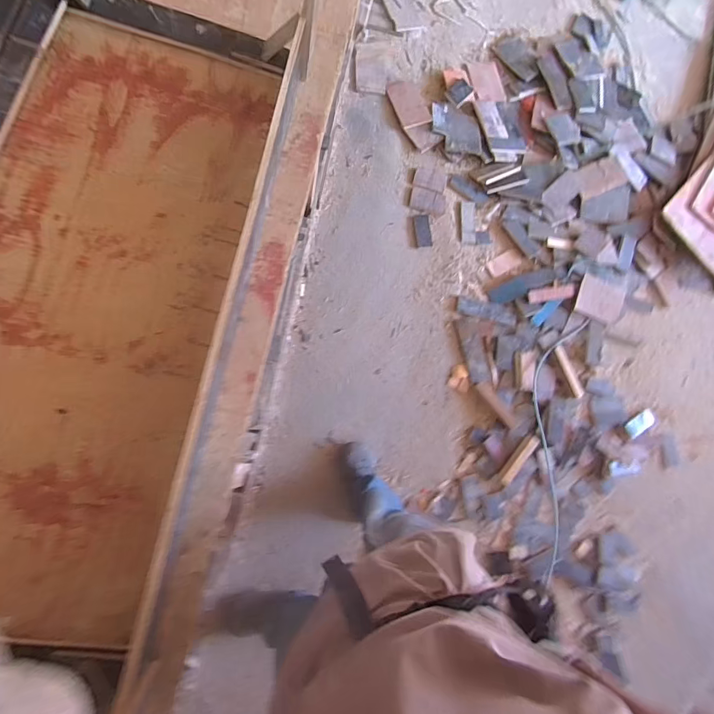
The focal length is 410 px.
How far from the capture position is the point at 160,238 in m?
0.872

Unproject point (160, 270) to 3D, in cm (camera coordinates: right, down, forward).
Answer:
(-40.8, -17.9, 85.8)

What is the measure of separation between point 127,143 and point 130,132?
25mm

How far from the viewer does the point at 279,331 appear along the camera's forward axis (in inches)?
56.70

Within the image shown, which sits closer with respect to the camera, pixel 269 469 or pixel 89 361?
pixel 89 361

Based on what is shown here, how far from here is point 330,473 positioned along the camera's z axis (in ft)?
4.875

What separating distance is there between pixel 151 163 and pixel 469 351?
1231 millimetres

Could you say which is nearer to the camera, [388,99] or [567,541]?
[567,541]

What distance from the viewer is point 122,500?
766 millimetres

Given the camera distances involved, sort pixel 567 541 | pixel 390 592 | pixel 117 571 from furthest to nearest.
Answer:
pixel 567 541 > pixel 117 571 > pixel 390 592

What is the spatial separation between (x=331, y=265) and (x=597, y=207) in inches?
48.64

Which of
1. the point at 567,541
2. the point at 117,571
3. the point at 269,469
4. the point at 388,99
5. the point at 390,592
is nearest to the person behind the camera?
the point at 390,592

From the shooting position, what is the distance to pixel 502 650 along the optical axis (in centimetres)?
31.8

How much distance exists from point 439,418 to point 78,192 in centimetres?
129.5

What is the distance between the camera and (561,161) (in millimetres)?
1844

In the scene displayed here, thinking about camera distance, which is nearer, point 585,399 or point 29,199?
point 29,199

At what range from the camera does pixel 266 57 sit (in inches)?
37.40

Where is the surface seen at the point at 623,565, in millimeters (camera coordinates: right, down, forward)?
(1004, 786, 1558)

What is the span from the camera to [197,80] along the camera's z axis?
3.103 feet

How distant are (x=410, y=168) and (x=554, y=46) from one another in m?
1.060

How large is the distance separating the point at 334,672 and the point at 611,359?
5.999 feet

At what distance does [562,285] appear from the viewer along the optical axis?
176.0 centimetres

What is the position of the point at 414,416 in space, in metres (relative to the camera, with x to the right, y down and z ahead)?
(0.221, 0.227, 1.584)
